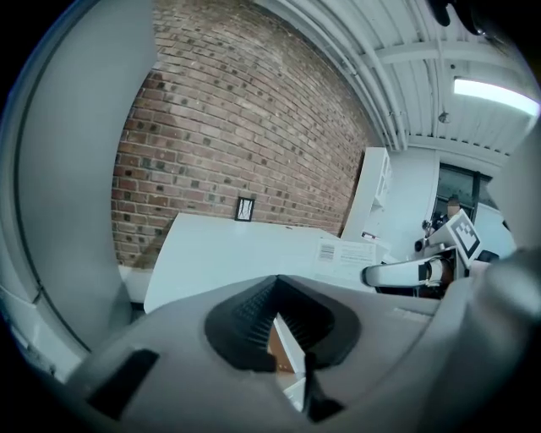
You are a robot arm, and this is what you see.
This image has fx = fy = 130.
### Is the distance from the camera to pixel [266, 164] smaller than the distance from the camera to pixel [245, 261]?
[1] No
[2] Yes
1

### Is the distance from the camera to pixel [286, 211] smaller than the distance from the camera to pixel [213, 206]?
[1] Yes
[2] No
2

### Is the distance from the camera to pixel [191, 178] smaller than the distance from the camera to pixel [243, 262]?
[1] Yes
[2] No
2

### Looking at this photo, what's the depth of pixel [364, 172]?
[1] 54.5 in
[2] 81.9 in
1

